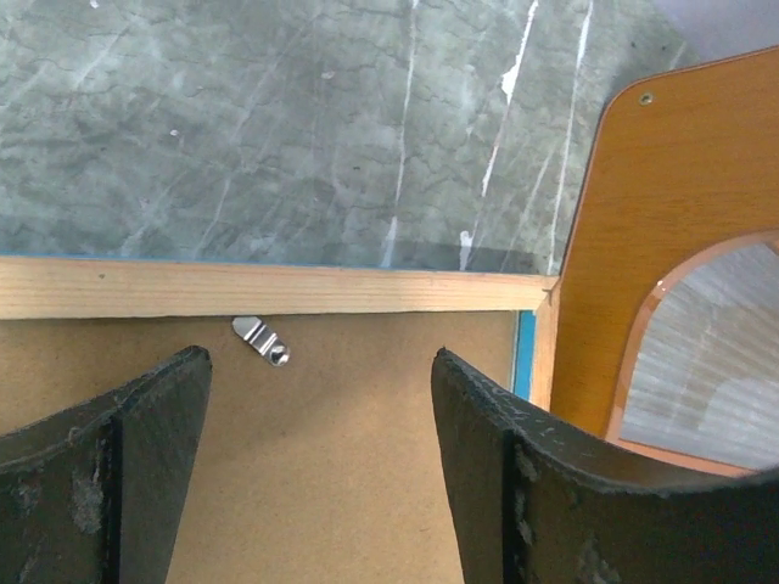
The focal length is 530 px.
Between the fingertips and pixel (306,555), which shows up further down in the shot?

Pixel (306,555).

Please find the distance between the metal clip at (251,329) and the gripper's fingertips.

2.8cm.

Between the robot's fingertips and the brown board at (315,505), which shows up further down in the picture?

The brown board at (315,505).

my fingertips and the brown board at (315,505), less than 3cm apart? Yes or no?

No.

